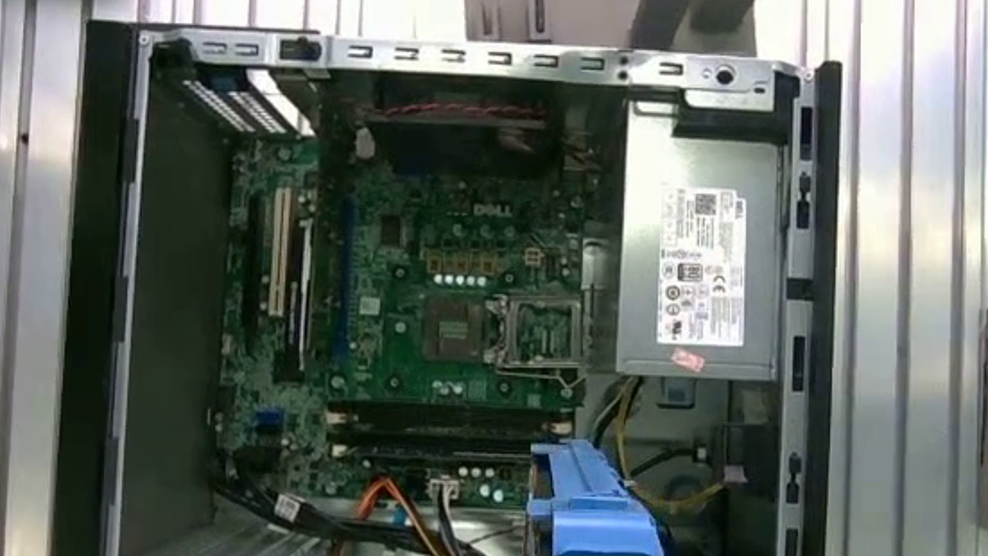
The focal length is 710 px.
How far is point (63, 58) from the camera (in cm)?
50.7
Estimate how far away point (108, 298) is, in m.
0.327
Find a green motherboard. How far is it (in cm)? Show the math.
Pixel: (404, 321)
Edge pixels: (225, 312), (584, 336)
Size in the image = sqrt((584 - 225)**2 + (336 - 312)**2) = 360 px
Actual size ~ 24.6 cm
Distance from the camera = focal length * actual size / size in the image = 710 * 24.6 / 360 = 48.5 cm
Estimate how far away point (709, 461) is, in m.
0.497
